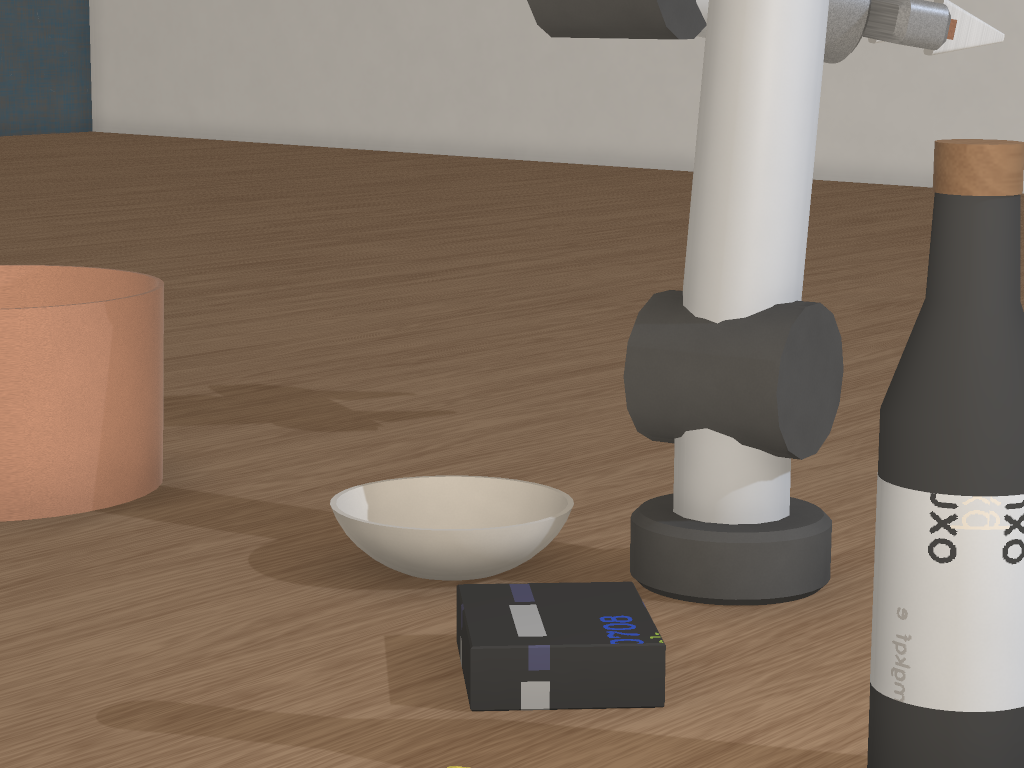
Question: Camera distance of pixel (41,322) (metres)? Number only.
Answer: 1.16

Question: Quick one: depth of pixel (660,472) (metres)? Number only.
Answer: 1.31

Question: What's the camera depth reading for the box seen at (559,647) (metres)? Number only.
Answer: 0.86

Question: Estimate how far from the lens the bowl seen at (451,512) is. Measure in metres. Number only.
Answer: 1.13

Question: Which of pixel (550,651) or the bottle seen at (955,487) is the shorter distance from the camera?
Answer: bottle seen at (955,487)

